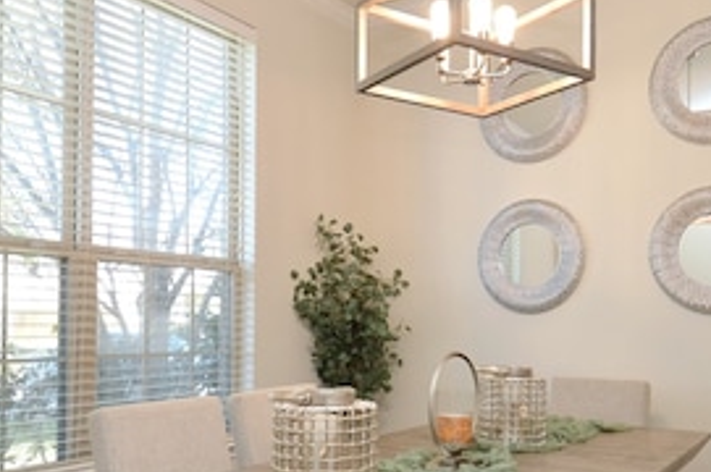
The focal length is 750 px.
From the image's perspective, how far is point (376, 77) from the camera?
6.81 ft

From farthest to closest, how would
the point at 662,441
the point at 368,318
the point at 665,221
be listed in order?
the point at 368,318 > the point at 665,221 > the point at 662,441

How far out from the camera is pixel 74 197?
9.84 ft

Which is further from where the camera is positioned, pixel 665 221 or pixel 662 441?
pixel 665 221

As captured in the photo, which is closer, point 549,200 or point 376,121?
point 549,200

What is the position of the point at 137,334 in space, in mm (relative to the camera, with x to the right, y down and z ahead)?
(-880, 422, 3177)

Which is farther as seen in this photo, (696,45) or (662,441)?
(696,45)

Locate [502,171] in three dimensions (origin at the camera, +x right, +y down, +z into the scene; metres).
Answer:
(0.77, -0.31, 3.87)

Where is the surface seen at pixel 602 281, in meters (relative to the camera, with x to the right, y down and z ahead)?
(1.18, 0.23, 3.47)

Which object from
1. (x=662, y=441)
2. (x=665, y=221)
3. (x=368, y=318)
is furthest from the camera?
(x=368, y=318)

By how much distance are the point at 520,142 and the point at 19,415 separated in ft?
8.30

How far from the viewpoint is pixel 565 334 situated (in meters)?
3.55

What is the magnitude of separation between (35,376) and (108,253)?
549 millimetres

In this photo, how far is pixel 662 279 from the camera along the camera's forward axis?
3.28 metres

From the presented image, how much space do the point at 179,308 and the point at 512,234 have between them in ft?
5.44

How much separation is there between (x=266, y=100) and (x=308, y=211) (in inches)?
23.0

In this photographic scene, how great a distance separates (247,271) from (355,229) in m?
0.82

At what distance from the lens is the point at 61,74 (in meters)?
3.00

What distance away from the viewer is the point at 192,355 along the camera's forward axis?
341 centimetres

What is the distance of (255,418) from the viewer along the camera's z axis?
2339 millimetres

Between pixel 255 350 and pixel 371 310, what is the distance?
0.64 m

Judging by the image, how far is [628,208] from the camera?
3.44 meters

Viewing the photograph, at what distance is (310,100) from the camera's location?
4.11m
